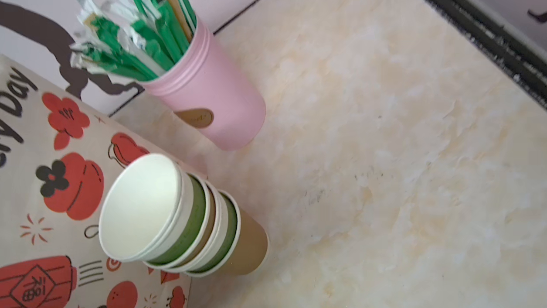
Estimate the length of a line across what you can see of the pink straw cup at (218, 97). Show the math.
Real span ≈ 14.7 cm
Opposite edges: (179, 60), (256, 133)
Span in the image = √((256 − 179)² + (133 − 60)²) = 106 px
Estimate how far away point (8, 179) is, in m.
0.221
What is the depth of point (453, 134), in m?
0.339
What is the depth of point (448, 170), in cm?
32.7
